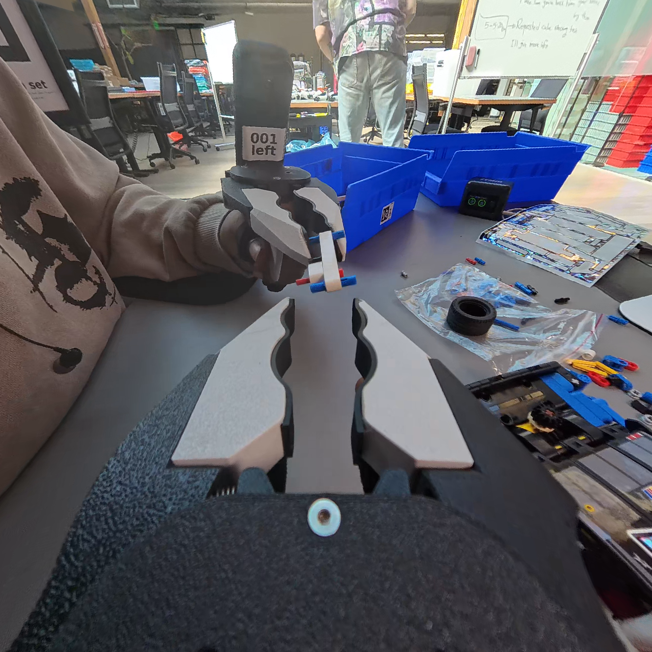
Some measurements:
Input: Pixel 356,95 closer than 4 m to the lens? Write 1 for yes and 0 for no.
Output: 1
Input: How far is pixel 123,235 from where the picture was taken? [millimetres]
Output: 319 mm
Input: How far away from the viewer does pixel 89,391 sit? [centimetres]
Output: 23.5 cm
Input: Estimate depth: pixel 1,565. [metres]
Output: 0.149 m
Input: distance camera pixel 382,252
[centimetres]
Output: 42.5 cm
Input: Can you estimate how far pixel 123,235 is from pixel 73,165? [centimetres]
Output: 7.9 cm
